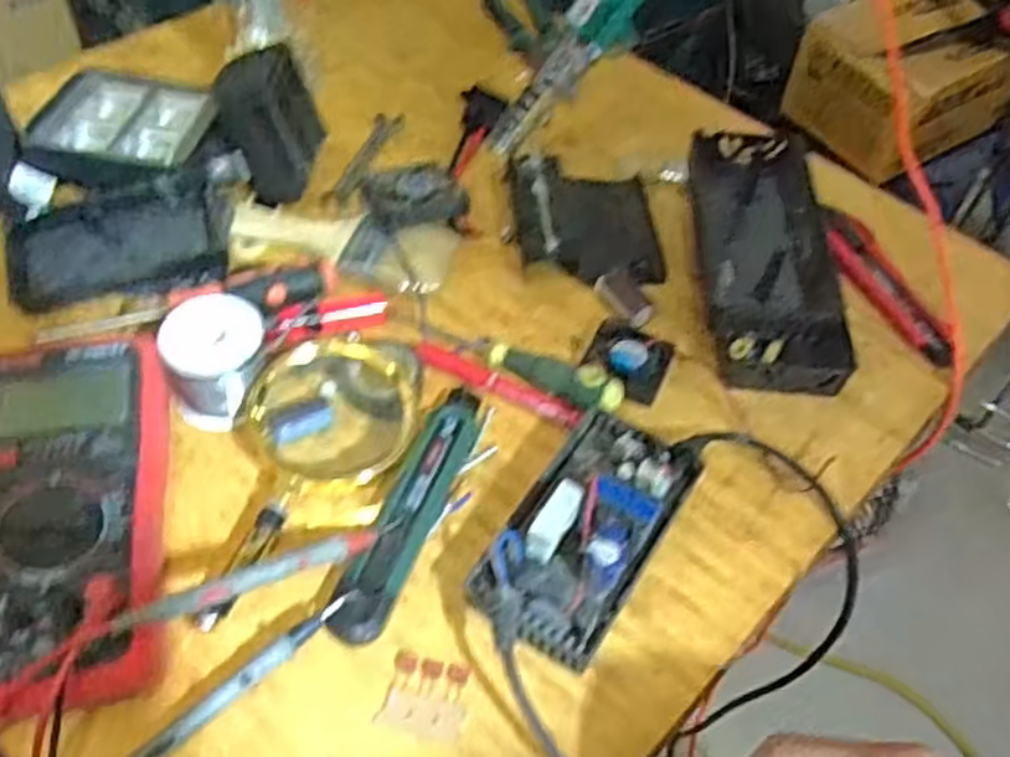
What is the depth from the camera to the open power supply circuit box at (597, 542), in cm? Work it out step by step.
Edge pixels: (643, 430), (520, 643)
Actual size parallel to the image plane ≈ 12.4 cm
Apparent size = √((643 − 520)² + (643 − 430)²) = 246 px
Focal length ≈ 910 px
Depth = focal length × actual size ÷ apparent size = 910 × 12.4 ÷ 246 = 45.9 cm
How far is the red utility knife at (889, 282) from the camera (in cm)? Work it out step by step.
Edge pixels: (822, 207), (947, 367)
Actual size parallel to the image plane ≈ 13.7 cm
Apparent size = √((947 − 822)² + (367 − 207)²) = 203 px
Depth = focal length × actual size ÷ apparent size = 910 × 13.7 ÷ 203 = 61.4 cm
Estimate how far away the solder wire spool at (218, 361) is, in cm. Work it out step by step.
Edge pixels: (213, 291), (214, 431)
Actual size parallel to the image plane ≈ 7.8 cm
Apparent size = √((214 − 213)² + (431 − 291)²) = 140 px
Depth = focal length × actual size ÷ apparent size = 910 × 7.8 ÷ 140 = 50.7 cm
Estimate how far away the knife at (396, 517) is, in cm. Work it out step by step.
Edge pixels: (470, 395), (341, 641)
Actual size parallel to the image plane ≈ 14.8 cm
Apparent size = √((470 − 341)² + (641 − 395)²) = 278 px
Depth = focal length × actual size ÷ apparent size = 910 × 14.8 ÷ 278 = 48.4 cm
